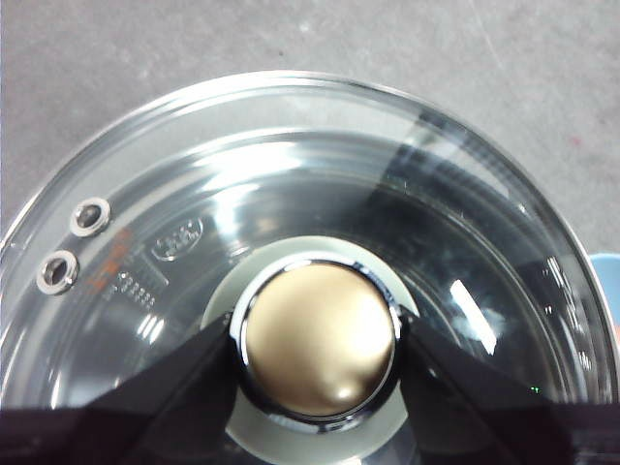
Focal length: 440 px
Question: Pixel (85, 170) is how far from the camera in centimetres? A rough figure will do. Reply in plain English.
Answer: 16 cm.

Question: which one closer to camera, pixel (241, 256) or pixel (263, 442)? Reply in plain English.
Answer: Pixel (263, 442) is closer to the camera.

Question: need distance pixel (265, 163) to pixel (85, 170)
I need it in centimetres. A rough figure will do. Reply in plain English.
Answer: About 7 cm, straight-line.

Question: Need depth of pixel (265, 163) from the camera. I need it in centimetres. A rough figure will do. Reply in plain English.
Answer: I'd say 17 cm.

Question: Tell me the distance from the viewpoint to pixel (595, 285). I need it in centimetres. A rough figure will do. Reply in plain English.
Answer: Pixel (595, 285) sits about 15 cm away.

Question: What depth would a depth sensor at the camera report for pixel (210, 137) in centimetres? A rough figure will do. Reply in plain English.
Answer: Approximately 17 cm.

